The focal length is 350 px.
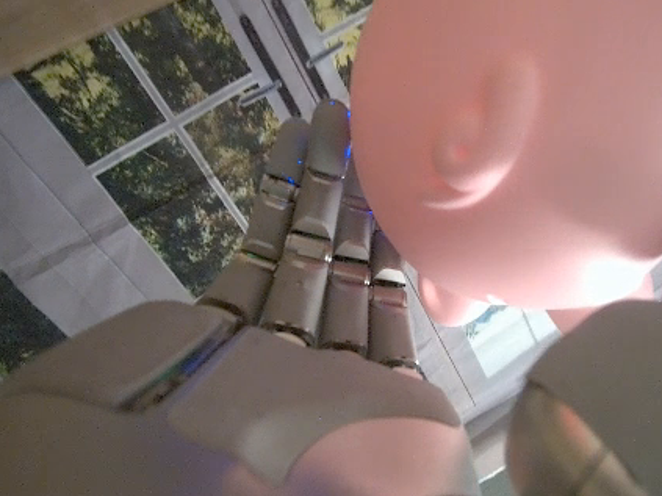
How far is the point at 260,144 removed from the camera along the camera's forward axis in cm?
51.4

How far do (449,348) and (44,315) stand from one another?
0.59 meters

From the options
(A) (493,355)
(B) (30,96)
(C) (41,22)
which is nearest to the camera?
(C) (41,22)

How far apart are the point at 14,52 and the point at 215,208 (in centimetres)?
22.5

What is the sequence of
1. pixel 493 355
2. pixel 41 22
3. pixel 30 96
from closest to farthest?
pixel 41 22 → pixel 30 96 → pixel 493 355

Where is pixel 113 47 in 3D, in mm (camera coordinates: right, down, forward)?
(-245, -215, 485)

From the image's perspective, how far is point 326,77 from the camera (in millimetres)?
501

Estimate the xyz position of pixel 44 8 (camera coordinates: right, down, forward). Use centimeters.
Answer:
(-25.3, -20.1, 39.5)

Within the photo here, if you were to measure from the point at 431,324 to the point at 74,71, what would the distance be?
22.46 inches

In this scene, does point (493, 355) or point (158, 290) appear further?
point (493, 355)

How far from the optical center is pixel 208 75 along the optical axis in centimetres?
49.5

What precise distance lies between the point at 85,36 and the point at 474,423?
784 millimetres

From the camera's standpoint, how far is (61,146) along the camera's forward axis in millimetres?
507

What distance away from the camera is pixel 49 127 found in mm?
502

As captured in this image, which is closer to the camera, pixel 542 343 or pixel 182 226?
pixel 182 226

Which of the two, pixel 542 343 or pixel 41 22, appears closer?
pixel 41 22

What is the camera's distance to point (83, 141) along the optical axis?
1.662ft

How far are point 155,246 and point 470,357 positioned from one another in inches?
20.80

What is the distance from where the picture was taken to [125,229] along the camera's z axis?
0.53 m

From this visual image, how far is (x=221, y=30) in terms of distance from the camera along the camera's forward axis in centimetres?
48.4

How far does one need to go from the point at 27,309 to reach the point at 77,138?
22.1cm

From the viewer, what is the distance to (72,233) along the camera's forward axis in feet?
1.74

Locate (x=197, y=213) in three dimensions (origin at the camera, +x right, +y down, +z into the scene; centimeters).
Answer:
(-17.4, -4.2, 53.0)
